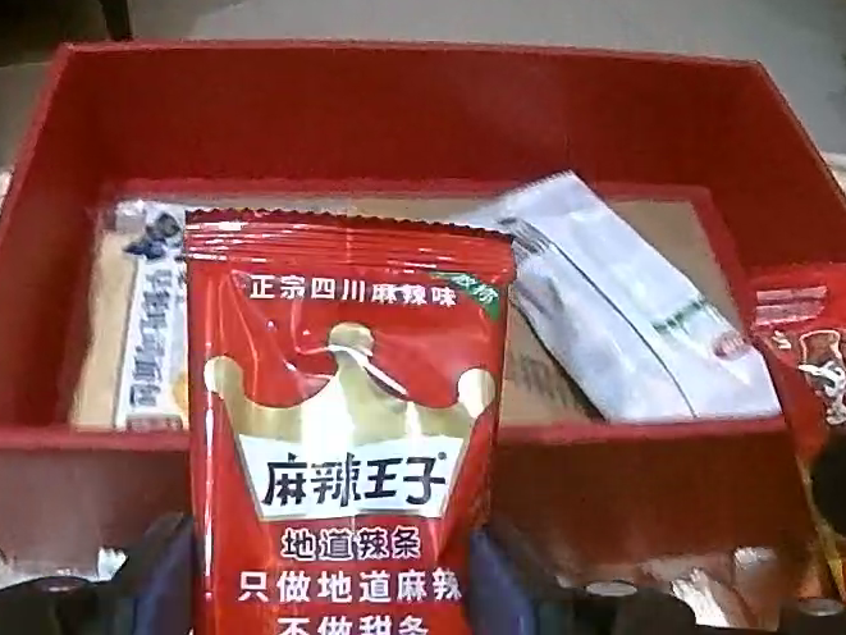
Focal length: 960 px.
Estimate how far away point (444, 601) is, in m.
0.15
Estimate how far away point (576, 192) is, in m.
0.37
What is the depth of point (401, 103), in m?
0.37
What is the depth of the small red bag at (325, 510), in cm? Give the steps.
Actual span ≈ 4.8 cm
Opposite edges: (195, 510), (485, 510)
Span in the image = 485 − 195 = 290 px
Distance = focal length × actual span / span in the image = 960 × 4.8 / 290 = 15.9 cm
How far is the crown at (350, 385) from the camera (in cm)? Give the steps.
Actual span ≈ 2.2 cm
Opposite edges: (345, 322), (355, 448)
Span in the image = √((355 − 345)² + (448 − 322)²) = 126 px
Distance = focal length × actual span / span in the image = 960 × 2.2 / 126 = 16.8 cm
